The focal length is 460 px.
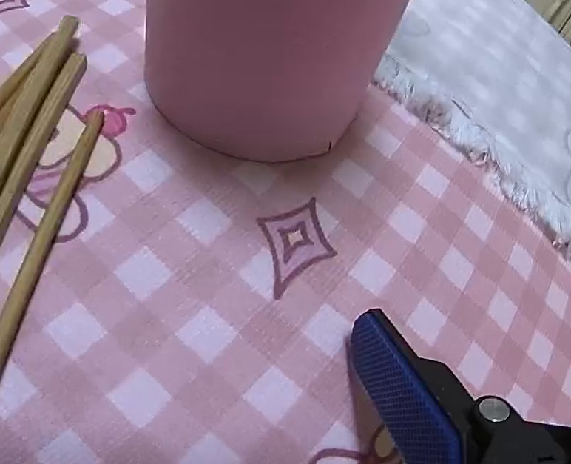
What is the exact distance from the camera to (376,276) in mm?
141

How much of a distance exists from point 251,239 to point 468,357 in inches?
3.19

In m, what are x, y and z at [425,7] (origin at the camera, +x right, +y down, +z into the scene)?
(0.086, -0.121, 0.228)

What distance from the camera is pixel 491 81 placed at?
21.0 cm

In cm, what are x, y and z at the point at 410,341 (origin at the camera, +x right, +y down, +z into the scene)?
(3.9, 3.3, 13.4)

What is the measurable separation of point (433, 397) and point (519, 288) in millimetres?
90

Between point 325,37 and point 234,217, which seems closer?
point 325,37

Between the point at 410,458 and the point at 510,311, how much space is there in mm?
83

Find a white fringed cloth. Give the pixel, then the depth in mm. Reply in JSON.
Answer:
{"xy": [535, 78], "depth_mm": 229}

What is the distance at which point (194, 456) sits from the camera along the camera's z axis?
0.337 ft

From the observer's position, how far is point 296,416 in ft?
0.377

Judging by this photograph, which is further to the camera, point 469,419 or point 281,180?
point 281,180

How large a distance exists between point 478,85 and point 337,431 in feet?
0.561

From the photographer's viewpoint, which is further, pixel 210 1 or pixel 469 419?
pixel 210 1

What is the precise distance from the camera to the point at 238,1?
0.098 metres

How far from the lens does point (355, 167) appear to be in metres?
0.159

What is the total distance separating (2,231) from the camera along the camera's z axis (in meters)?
0.110

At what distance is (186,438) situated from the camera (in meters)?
0.104
